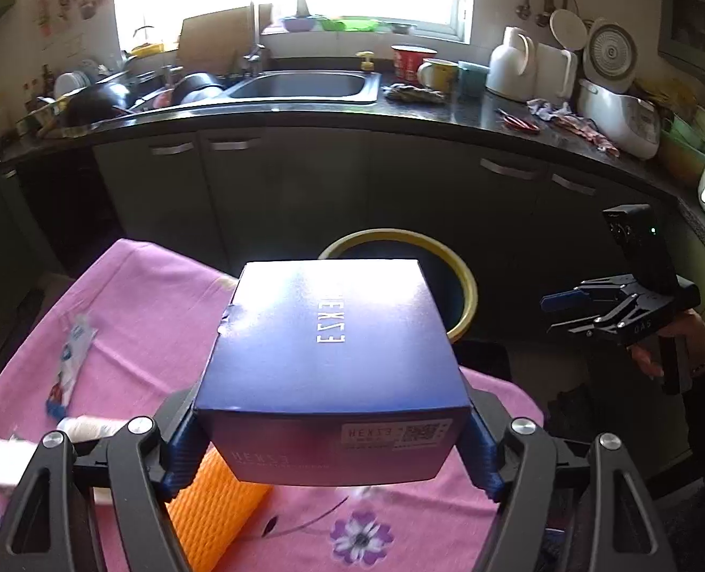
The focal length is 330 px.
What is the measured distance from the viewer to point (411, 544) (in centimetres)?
19.2

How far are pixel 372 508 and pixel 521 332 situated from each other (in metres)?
1.00

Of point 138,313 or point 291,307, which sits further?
point 138,313

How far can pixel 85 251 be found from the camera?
39.92 inches

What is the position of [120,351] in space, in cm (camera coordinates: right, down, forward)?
(-25.2, 7.4, 28.9)

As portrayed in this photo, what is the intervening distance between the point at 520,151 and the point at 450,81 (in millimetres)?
317

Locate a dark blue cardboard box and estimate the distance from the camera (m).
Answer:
(334, 344), 0.097 m

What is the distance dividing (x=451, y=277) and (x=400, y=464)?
423 millimetres

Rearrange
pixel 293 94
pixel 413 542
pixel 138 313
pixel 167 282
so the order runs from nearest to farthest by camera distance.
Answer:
pixel 413 542 < pixel 138 313 < pixel 167 282 < pixel 293 94

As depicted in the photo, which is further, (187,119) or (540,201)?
(540,201)

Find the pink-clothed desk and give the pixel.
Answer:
(147, 312)

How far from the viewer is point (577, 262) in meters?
0.77

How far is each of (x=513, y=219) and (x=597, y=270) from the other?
0.37m

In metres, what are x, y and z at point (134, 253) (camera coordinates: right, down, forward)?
(-0.293, -0.043, 0.370)

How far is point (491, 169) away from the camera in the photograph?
0.62 metres

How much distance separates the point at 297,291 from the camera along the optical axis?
0.389 feet

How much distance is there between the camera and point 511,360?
1.11 m

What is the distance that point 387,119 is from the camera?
586 mm

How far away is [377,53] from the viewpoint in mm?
911
